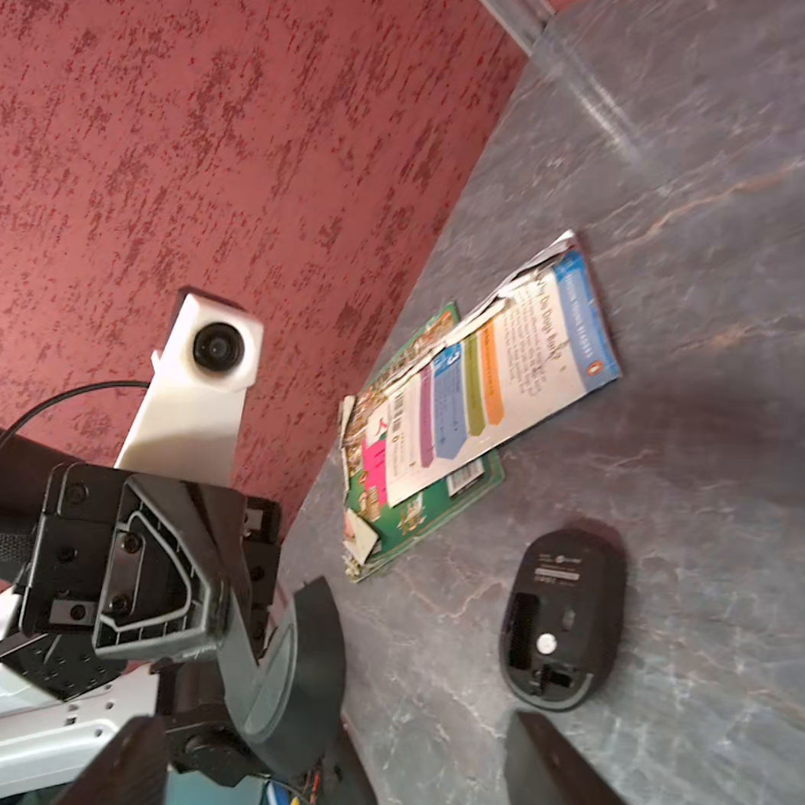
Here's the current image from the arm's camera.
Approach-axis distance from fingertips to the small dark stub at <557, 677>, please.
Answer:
That'd be 0.137 m.
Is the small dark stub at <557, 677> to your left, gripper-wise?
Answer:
No.
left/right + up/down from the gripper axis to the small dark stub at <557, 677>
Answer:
You'd move 0.122 m to the right and 0.139 m down.
